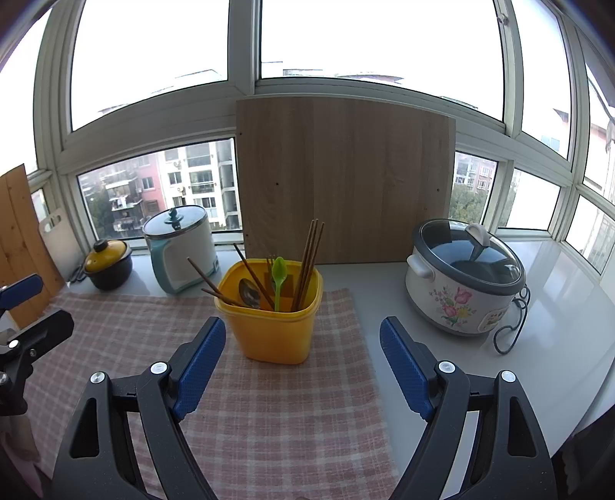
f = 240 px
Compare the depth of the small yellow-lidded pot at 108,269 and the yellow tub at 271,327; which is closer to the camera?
The yellow tub is nearer the lens.
